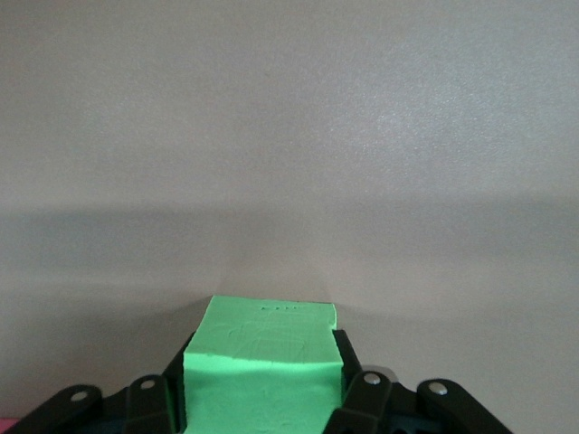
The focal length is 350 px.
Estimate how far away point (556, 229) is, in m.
0.177
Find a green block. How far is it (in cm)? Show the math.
Position in the image: (262, 361)
Opposite edges: (184, 365), (341, 365)
Span in pixels = 341 - 184 = 157 px
Actual span: about 5.4 cm
Depth = focal length * actual span / span in pixels = 350 * 5.4 / 157 = 12.0 cm
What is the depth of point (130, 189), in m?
0.169
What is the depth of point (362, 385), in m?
0.110
